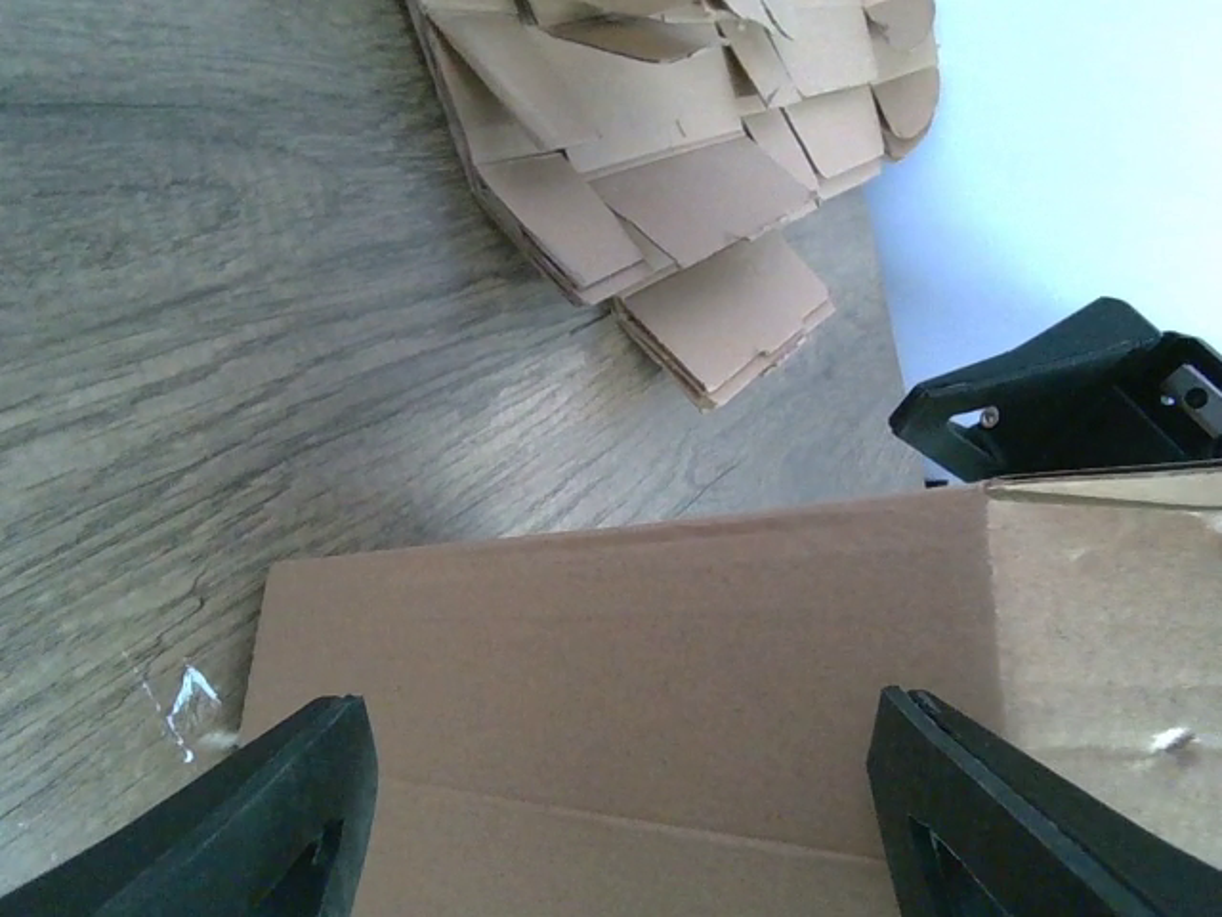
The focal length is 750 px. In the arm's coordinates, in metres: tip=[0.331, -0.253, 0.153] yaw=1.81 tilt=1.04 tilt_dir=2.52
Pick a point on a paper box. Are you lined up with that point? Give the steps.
Paper box: pixel (642, 142)
Where the gripper would land, going straight down: (165, 669)
Gap right in the image ≈ 0.184 m
Gap up in the image ≈ 0.228 m
Image right, in the arm's axes = (cos(yaw), sin(yaw)) = (cos(1.81), sin(1.81)) = (-0.237, 0.972)
Image up, in the arm's axes = (-sin(yaw), cos(yaw)) = (-0.972, -0.237)
Move = gap right × image right + gap up × image up = 0.184 × (-0.237, 0.972) + 0.228 × (-0.972, -0.237) = (-0.265, 0.125) m
New position = tip + move = (0.331, -0.253) + (-0.265, 0.125) = (0.066, -0.128) m
Distance to move = √((-0.265)² + 0.125²) = 0.293 m
Lined up (within 0.02 m)? 0.293 ≥ 0.02, so no
